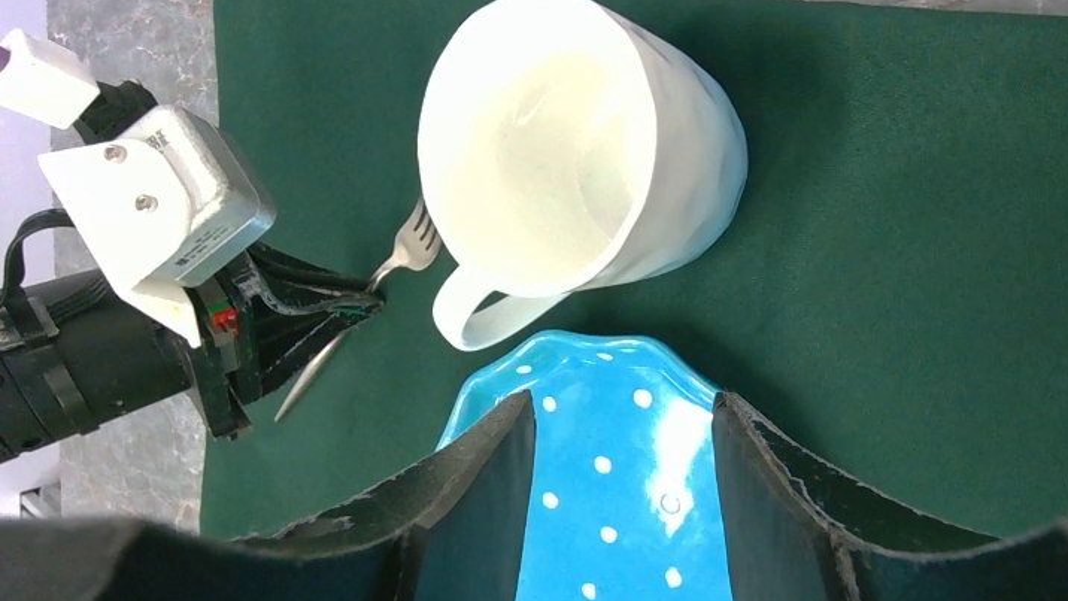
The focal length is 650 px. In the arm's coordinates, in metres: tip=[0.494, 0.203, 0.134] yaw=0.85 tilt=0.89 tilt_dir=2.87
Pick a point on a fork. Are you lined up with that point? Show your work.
Fork: pixel (419, 242)
Where the gripper would land, going straight down: (766, 346)
Offset right in the picture ≈ -0.184 m
Offset up in the picture ≈ 0.044 m
Picture right, in the arm's axes = (cos(yaw), sin(yaw)) = (cos(0.85), sin(0.85)) = (0.660, 0.751)
Picture up, in the arm's axes = (-sin(yaw), cos(yaw)) = (-0.751, 0.660)
Move = offset right · picture right + offset up · picture up = -0.184 · (0.660, 0.751) + 0.044 · (-0.751, 0.660) = (-0.154, -0.109) m
Goal = tip + move = (0.494, 0.203) + (-0.154, -0.109) = (0.340, 0.094) m
Distance to move = √((-0.154)² + (-0.109)²) = 0.189 m
Lined up (within 0.02 m)? 0.189 ≥ 0.02, so no
